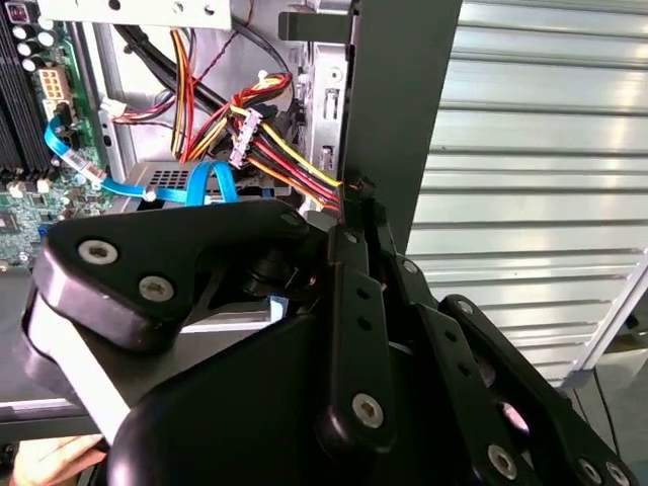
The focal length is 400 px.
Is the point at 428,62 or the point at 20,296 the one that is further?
the point at 20,296

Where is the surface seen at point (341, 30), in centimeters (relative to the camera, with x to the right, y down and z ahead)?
(0.7, -7.3, 13.8)

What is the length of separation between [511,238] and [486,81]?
0.18m

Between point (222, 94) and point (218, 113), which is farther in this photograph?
point (222, 94)

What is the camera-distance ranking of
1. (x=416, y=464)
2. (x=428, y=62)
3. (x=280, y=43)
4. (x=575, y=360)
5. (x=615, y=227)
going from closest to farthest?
(x=416, y=464) → (x=428, y=62) → (x=280, y=43) → (x=615, y=227) → (x=575, y=360)

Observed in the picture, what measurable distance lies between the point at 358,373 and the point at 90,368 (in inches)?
1.80

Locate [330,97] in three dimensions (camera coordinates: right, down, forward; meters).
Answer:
(0.003, -0.054, 0.150)

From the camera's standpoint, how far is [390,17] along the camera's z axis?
13.4 centimetres

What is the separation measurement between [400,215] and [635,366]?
763 millimetres

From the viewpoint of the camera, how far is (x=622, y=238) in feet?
1.47

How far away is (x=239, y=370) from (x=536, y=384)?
2.86 inches

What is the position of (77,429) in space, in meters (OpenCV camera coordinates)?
(-0.142, 0.110, 0.230)

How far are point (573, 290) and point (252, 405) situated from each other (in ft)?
1.74

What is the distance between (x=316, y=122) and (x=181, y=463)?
0.421 ft

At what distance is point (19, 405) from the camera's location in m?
0.22

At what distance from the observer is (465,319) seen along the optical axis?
0.370 ft

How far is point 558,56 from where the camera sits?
0.32 m

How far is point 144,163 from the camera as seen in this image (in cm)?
30.8

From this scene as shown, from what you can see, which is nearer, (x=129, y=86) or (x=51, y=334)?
(x=51, y=334)

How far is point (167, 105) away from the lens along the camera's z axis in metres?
0.27

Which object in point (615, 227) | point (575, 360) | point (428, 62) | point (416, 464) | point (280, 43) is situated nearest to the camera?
point (416, 464)

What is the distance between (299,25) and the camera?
0.14m

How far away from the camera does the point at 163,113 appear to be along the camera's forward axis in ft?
0.97
